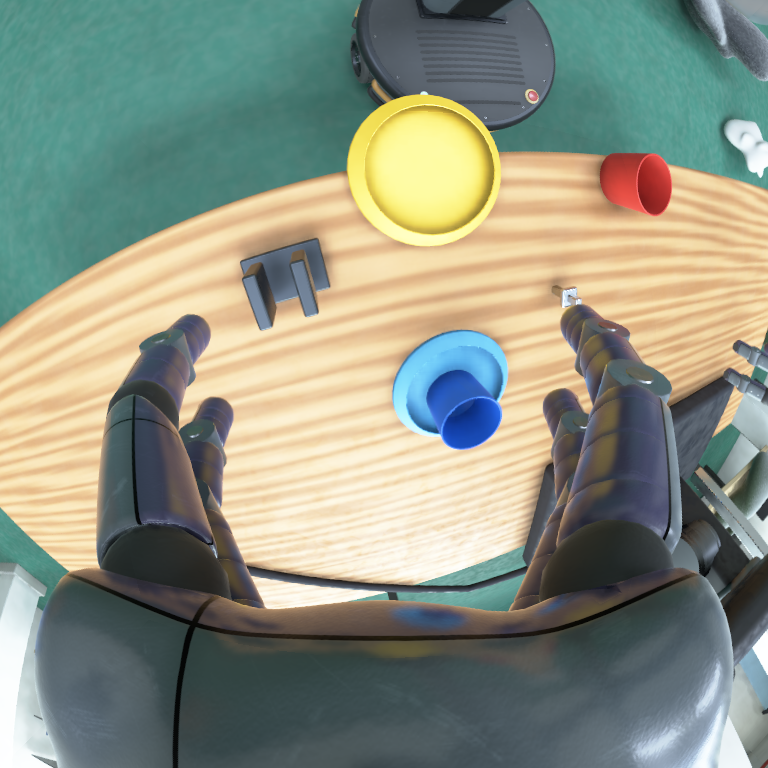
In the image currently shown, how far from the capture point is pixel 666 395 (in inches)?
2.72

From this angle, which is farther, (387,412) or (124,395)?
(387,412)

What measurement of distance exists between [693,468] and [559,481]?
1.315 metres

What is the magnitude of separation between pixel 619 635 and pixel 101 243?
140.6 cm

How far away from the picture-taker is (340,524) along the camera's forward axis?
0.623 metres

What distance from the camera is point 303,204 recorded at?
13.01 inches

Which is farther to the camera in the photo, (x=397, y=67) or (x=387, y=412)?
(x=397, y=67)

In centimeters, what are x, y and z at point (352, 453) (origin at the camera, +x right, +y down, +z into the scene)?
(-4.9, 10.7, 53.0)

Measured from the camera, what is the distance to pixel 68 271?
2.828 ft

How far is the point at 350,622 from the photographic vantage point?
0.098ft

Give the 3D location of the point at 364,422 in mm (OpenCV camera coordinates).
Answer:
(-28, 56, 502)

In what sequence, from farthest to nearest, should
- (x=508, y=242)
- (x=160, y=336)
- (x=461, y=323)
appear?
(x=461, y=323), (x=508, y=242), (x=160, y=336)

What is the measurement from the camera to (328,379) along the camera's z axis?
0.452 m

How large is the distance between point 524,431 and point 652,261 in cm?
39.3

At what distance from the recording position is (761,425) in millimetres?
1880

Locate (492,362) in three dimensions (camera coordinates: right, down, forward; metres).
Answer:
(0.158, -0.031, 0.490)

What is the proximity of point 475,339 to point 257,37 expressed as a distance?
1147mm

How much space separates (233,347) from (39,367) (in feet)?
1.072

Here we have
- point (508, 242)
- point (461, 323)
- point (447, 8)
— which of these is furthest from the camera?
point (447, 8)

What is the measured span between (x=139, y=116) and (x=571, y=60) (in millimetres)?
1574

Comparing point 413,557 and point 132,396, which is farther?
point 413,557

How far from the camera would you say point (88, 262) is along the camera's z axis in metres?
0.876

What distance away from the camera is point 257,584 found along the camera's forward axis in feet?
2.310
